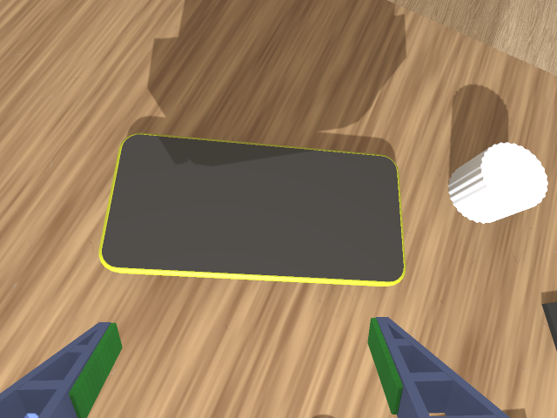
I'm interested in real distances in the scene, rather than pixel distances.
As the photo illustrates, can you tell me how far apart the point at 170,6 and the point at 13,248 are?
17.0cm

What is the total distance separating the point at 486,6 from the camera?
4.771ft

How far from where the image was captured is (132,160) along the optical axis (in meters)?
0.18

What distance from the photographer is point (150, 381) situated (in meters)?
0.16

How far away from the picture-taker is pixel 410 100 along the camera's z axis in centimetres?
22.2

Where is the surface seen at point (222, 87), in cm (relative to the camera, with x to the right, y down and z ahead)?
(-3.4, -7.4, 20.8)

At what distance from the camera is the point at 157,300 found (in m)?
0.17

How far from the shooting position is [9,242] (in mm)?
168

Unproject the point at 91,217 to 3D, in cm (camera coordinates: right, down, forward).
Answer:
(-9.6, 0.4, 17.6)

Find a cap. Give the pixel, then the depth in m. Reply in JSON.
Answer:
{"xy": [498, 183], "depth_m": 0.177}

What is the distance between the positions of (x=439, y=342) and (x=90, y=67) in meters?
0.25

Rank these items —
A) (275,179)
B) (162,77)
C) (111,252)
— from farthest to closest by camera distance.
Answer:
(162,77)
(275,179)
(111,252)

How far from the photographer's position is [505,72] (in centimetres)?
23.8

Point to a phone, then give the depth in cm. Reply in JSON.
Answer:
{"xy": [253, 212], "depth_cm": 17.9}

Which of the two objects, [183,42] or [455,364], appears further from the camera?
[183,42]

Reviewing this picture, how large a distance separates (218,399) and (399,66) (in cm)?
22.4

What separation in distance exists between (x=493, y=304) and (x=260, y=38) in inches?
8.27

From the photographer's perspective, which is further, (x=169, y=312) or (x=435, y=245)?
(x=435, y=245)

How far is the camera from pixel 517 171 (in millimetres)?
180
